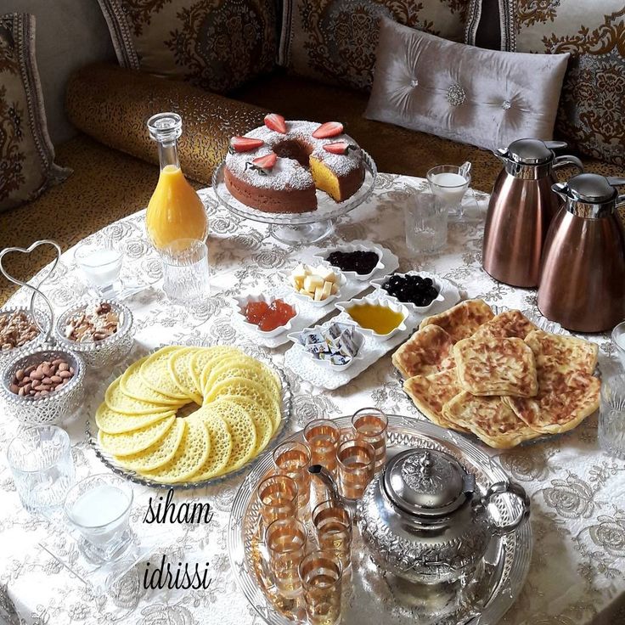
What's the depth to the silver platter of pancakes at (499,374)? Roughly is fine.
About 1.9 m.
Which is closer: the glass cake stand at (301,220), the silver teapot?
The silver teapot.
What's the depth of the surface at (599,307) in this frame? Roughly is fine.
About 2.0 m.
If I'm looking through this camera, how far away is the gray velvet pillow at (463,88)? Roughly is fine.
About 2.9 m.
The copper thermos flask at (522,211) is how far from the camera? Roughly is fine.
About 2.1 m.
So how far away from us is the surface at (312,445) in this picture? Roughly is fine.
About 1.8 m.
